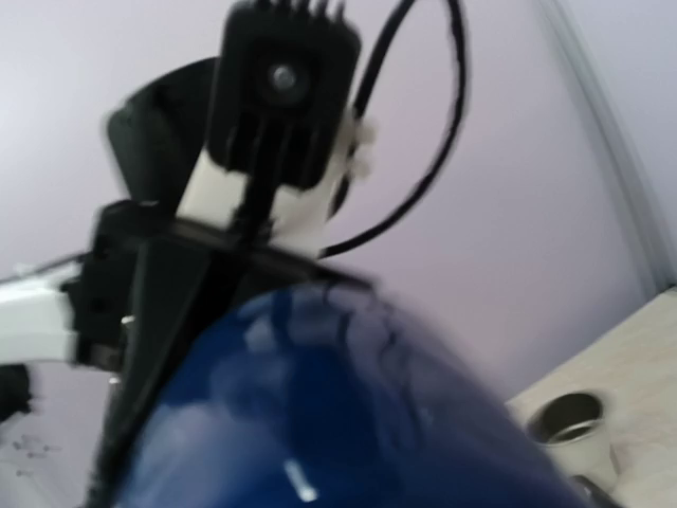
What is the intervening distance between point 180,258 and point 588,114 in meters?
0.72

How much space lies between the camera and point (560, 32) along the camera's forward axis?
0.68m

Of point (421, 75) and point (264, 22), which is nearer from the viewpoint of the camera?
point (264, 22)

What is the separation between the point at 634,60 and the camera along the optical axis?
591mm

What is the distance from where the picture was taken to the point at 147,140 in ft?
0.76

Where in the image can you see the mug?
(349,423)

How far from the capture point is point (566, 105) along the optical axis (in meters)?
0.71

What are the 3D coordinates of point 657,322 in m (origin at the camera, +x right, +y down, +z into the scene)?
(0.439, 0.092, 0.663)

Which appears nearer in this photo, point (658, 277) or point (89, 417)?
point (89, 417)

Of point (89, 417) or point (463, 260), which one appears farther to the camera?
point (463, 260)

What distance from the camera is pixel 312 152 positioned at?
15.3 cm

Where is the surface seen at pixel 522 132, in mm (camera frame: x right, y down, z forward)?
(258, -166, 706)

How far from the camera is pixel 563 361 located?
2.510 feet

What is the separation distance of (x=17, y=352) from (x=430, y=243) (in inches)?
20.12

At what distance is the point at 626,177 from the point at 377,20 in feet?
1.37

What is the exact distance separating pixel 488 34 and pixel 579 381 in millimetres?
472

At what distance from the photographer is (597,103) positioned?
0.70m

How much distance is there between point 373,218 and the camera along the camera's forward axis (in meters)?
0.68
